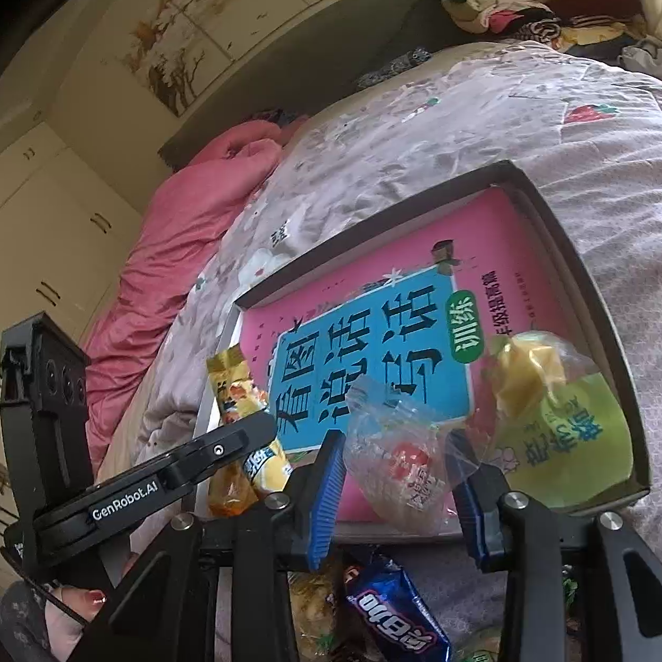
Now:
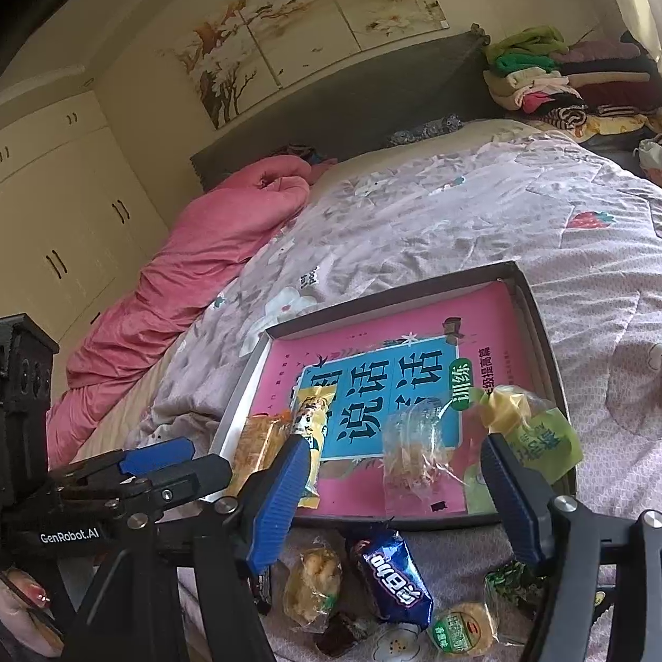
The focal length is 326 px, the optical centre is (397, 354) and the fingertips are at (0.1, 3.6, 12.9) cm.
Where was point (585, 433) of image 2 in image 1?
[642, 378]
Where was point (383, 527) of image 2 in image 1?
[371, 555]
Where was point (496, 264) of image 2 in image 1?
[486, 166]
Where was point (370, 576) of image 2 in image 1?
[363, 621]
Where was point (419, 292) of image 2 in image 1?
[399, 218]
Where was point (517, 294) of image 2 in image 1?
[520, 200]
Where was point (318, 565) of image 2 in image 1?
[305, 597]
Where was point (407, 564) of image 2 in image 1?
[410, 600]
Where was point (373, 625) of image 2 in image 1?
[385, 661]
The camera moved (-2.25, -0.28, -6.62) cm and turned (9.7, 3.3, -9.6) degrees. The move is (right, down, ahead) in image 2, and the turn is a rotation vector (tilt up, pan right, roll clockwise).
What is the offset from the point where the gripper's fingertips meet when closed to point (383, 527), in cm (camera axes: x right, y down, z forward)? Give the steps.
In image 1: (371, 555)
Lens distortion: significant, but it mostly cancels in the depth
With the camera's turn undone = (371, 555) rotated by (-9.7, -3.3, 9.6) degrees = (304, 633)
Disparity in y = 633 - 527 = 106 px
Pixels from centre = 633 - 354 = 279 px
Depth = (focal length × move down - pixels from centre × move ahead) / disparity = (326 × (-0.28) - 279 × (-6.62)) / 106 = (-91.28 - (-1846.98)) / 106 = 1755.7 / 106 = 16.6 cm
Right of the camera ≈ -0.8 cm
Down from the camera ≈ 9.8 cm
From the fingertips = (right, down, depth) - fingertips = (-0.8, 9.8, 16.6) - (0.1, 3.6, 12.9) = (-0.9, 6.2, 3.7) cm
Is that point where the fingertips would close? no
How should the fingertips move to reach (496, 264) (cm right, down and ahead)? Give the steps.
In image 1: (486, 166)
Lens distortion: too large to triangulate
Depth by eye ≈ 29.2 cm
Right of the camera ≈ 9.4 cm
Down from the camera ≈ -8.6 cm
From the fingertips = (right, down, depth) - fingertips = (9.4, -8.6, 29.2) - (0.1, 3.6, 12.9) = (9.3, -12.2, 16.3) cm
Is that point where the fingertips would close? no
